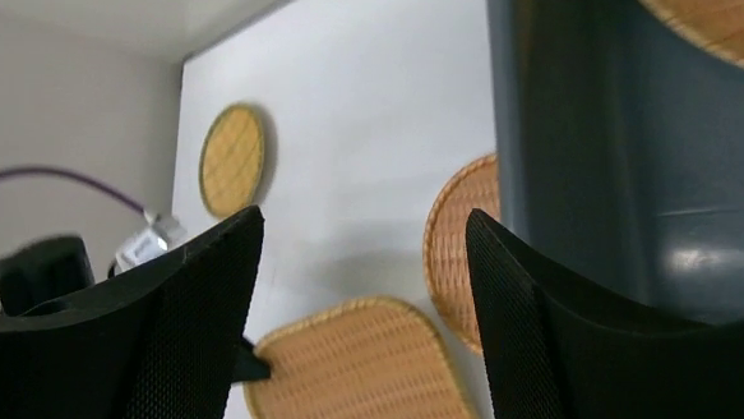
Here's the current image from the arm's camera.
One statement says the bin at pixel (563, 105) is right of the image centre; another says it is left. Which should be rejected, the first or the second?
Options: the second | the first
the second
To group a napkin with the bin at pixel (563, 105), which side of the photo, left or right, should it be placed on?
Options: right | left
right
